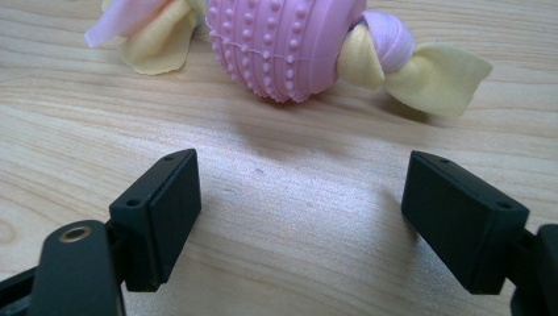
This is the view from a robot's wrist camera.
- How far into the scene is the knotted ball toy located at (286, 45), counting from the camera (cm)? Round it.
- 9 cm
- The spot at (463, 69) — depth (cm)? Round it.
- 9 cm
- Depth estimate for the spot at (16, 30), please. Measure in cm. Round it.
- 15 cm
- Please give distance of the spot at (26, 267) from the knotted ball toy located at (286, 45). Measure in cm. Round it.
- 11 cm
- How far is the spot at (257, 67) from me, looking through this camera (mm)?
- 96 mm
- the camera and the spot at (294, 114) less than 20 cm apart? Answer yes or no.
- yes
